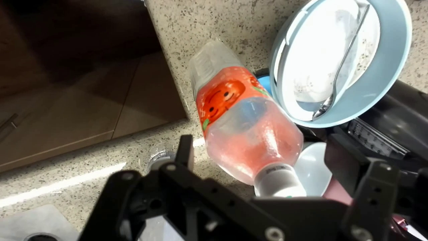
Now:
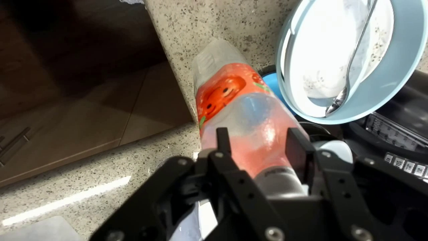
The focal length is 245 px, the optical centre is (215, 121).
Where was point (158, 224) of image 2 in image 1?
on the gripper
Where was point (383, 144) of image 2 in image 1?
[362, 148]
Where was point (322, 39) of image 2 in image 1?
[314, 48]
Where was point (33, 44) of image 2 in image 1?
[19, 26]
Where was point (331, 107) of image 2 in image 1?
[318, 112]
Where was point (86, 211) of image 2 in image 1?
[78, 200]
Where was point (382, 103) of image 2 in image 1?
[364, 109]
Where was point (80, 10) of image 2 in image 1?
out of view
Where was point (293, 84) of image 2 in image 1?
[284, 90]
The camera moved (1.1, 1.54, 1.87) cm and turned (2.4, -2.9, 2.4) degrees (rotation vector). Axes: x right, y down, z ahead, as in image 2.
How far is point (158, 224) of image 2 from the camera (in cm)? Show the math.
In image 1: it moves with the camera, so can't triangulate
Depth by eye ~ 9.0 cm
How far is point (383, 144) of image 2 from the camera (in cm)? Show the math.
In image 1: (362, 148)
Lens distortion: small
Without the rotation = (362, 148) rotated by (-2.4, 2.9, -2.4) degrees = (381, 153)
Disparity in y = 153 - 144 = 9 px, too small to triangulate
Depth by eye ~ 33.3 cm
